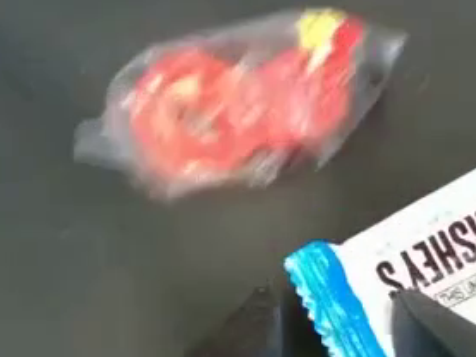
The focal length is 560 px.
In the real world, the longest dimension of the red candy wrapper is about 75 mm.
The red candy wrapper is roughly 33 mm across.
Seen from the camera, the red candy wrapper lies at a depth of 112 mm.
